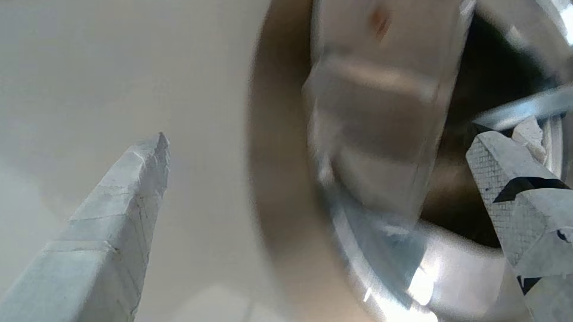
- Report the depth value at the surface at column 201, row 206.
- About 16.2 centimetres
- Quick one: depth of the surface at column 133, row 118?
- About 15.4 centimetres
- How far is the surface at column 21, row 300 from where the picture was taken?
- About 6.5 centimetres
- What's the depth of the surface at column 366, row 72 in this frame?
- About 19.2 centimetres
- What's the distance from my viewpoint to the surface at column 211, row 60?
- About 16.8 centimetres
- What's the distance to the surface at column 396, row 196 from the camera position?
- About 20.2 centimetres
